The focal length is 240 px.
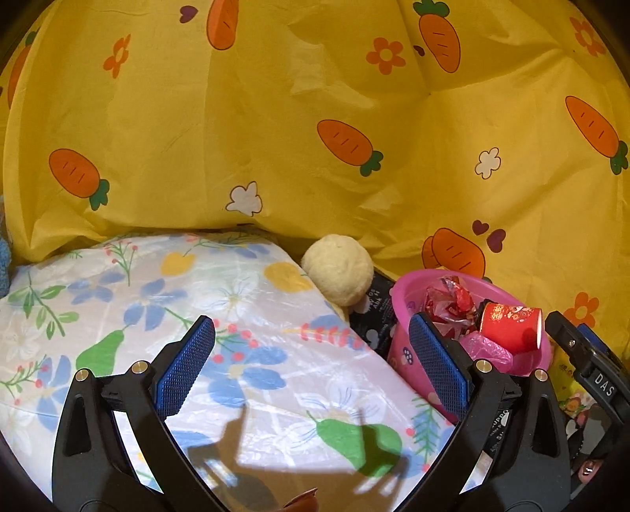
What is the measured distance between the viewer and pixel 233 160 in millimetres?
328

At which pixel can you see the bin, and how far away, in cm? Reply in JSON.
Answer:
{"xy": [402, 292], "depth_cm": 27.2}

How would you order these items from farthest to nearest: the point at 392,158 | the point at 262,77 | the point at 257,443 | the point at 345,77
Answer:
the point at 392,158, the point at 345,77, the point at 262,77, the point at 257,443

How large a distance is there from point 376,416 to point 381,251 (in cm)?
46.5

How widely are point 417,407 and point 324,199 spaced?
0.43 metres

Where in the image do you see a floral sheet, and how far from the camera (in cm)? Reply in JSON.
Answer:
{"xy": [158, 299], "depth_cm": 27.9}

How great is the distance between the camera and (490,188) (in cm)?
35.1

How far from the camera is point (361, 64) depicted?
36.4 cm

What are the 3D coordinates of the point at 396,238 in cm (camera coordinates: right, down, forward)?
(21.4, -3.3, 57.7)

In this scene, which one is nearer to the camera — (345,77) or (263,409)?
(263,409)

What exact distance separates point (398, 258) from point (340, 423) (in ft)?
1.47

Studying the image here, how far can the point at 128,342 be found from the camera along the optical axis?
0.20 metres

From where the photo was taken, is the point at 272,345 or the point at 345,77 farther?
the point at 345,77

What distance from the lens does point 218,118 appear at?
27.8 cm

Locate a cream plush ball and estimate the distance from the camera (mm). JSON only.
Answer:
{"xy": [339, 268], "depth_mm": 417}

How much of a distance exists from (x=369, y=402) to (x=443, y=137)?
0.52 metres

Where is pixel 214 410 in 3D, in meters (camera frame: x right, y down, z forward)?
(-0.089, 0.145, 0.171)

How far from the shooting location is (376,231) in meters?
0.59

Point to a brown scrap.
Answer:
(303, 502)

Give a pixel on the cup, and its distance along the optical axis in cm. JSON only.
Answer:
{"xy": [508, 327], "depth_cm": 20.1}

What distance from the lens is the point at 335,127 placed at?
0.44m

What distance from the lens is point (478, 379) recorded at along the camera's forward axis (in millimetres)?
58
